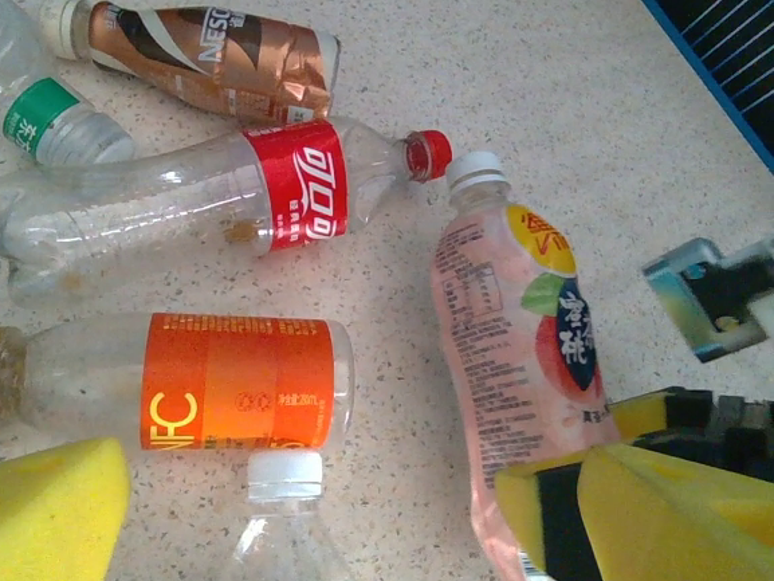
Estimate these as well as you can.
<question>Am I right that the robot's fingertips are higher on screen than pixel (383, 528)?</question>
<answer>yes</answer>
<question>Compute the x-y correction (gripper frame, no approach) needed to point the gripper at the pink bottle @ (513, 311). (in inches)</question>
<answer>right 2.7 and down 1.7</answer>
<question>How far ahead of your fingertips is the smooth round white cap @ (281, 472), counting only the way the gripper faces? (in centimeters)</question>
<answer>8.7</answer>
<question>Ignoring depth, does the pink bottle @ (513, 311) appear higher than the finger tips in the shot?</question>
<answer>yes</answer>
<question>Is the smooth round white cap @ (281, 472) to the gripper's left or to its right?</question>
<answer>left</answer>
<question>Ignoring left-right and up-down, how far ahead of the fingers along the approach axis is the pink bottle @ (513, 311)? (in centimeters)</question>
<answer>13.0</answer>
